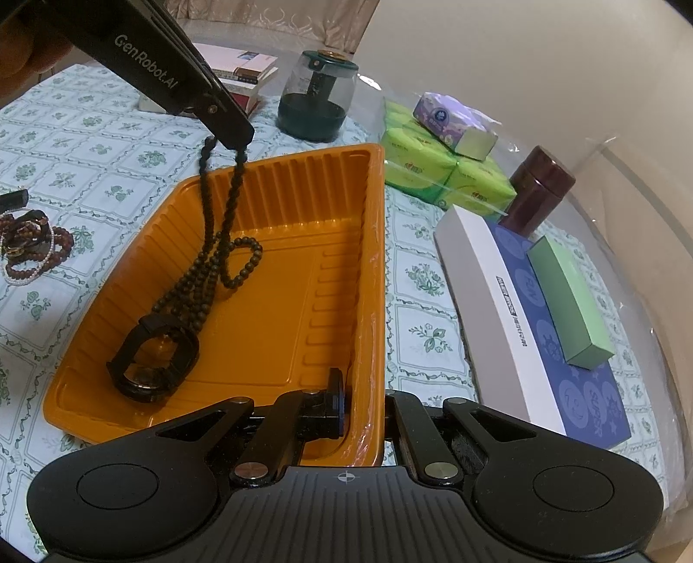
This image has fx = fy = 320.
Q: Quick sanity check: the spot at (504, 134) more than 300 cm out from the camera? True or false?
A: false
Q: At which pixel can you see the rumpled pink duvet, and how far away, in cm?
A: can't see any rumpled pink duvet
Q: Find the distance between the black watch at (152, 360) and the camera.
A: 20.3 cm
